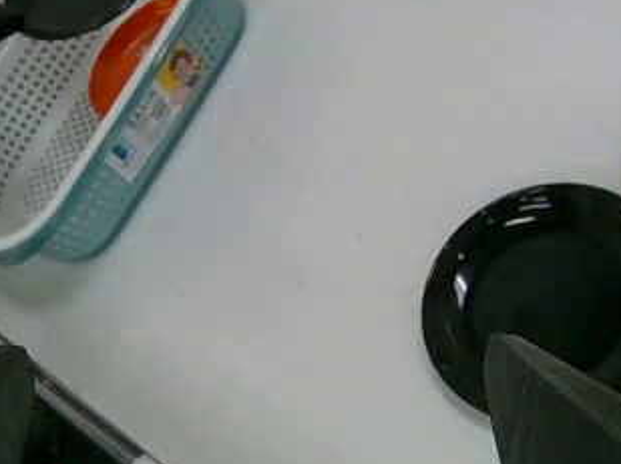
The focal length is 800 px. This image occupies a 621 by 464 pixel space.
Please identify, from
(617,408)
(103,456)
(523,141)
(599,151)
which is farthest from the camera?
(103,456)

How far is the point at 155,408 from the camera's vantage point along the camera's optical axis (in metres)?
0.601

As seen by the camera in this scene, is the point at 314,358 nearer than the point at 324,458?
No

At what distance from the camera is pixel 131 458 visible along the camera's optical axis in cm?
59.2

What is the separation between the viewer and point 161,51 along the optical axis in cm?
65.8

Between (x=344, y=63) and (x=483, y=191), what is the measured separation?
0.189 metres

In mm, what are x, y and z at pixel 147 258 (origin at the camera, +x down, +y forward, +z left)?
(23, 681, 140)

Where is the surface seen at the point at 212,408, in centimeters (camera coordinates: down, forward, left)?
(12.9, 57.3, 7.2)

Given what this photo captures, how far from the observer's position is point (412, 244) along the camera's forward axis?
54.3 centimetres

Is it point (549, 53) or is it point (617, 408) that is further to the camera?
point (549, 53)

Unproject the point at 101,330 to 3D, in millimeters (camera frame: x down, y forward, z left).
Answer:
(84, 672, 179)

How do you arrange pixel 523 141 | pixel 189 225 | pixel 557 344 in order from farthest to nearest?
pixel 189 225, pixel 523 141, pixel 557 344

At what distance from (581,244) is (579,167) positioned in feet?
0.185

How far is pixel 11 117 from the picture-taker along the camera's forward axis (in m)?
0.823

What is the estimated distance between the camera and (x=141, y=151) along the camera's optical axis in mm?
691

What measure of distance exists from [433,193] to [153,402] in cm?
26.4

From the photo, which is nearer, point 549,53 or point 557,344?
point 557,344

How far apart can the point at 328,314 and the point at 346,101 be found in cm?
18.1

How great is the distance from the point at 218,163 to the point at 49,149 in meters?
0.251

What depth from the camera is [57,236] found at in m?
0.662

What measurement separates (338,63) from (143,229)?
223 mm

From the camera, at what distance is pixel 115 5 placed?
62.8 centimetres

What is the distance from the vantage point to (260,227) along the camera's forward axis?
626mm
